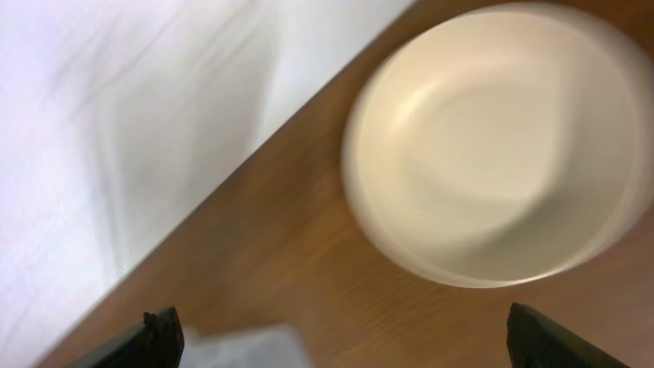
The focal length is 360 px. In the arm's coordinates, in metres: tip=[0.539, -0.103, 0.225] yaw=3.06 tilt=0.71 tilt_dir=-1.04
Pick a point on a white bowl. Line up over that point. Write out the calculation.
White bowl: at (507, 137)
Where the gripper would land: (458, 270)
Error right in the image ~ 0.043 m
Error up in the image ~ 0.109 m
Image right, in the arm's axes = (cos(yaw), sin(yaw)) = (cos(3.06), sin(3.06)) = (-0.997, 0.082)
Image up, in the arm's axes = (-sin(yaw), cos(yaw)) = (-0.082, -0.997)
Move = error right * image right + error up * image up = 0.043 * (-0.997, 0.082) + 0.109 * (-0.082, -0.997) = (-0.052, -0.105) m
Target = tip + move = (0.539, -0.103) + (-0.052, -0.105) = (0.487, -0.208) m
Distance to move = sqrt((-0.052)**2 + (-0.105)**2) = 0.117 m
Lined up before the move (within 0.02 m)? 0.117 >= 0.02, so no
